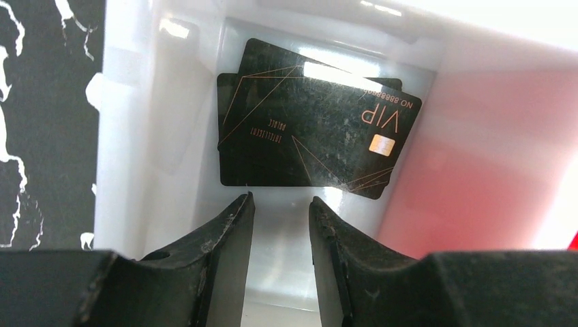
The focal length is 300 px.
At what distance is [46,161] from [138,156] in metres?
0.045

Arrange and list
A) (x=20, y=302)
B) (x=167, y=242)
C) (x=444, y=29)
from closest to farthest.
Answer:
(x=20, y=302) → (x=444, y=29) → (x=167, y=242)

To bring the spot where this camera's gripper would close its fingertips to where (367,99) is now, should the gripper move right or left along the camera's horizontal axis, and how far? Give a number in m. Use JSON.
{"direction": "right", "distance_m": 0.041}

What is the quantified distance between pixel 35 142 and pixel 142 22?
77 millimetres

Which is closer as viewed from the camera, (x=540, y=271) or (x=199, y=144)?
(x=540, y=271)

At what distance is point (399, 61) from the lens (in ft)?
0.434

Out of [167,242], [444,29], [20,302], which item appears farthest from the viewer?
[167,242]

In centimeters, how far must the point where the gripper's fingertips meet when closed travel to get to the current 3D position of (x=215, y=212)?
3.4

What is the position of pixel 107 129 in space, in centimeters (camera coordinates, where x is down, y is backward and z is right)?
(-1.8, -13.8, -8.3)

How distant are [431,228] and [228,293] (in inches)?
4.43

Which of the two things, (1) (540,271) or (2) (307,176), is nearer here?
(1) (540,271)

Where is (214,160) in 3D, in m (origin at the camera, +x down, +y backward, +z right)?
(-0.003, -0.144, -0.034)

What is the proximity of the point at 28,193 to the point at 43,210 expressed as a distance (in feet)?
0.035

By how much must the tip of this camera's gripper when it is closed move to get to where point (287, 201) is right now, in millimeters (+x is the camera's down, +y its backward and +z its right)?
(0, -2, 5)

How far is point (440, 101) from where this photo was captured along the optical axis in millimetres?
137

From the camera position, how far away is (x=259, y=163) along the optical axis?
14.3 cm

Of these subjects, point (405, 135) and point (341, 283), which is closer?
point (341, 283)

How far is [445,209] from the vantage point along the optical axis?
14.8 cm

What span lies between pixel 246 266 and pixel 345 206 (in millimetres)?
59

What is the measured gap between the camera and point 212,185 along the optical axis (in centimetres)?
14.8

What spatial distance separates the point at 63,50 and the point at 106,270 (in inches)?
5.35

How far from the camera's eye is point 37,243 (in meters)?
0.153

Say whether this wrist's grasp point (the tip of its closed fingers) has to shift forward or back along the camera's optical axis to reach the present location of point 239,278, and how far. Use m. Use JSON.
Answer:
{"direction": "back", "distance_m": 0.040}

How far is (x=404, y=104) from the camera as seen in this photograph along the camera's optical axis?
0.136 metres

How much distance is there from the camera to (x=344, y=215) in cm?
15.4

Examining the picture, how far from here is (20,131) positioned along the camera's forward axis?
13.6cm

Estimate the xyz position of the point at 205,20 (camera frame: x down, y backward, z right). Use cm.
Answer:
(-6.3, -12.6, -3.4)
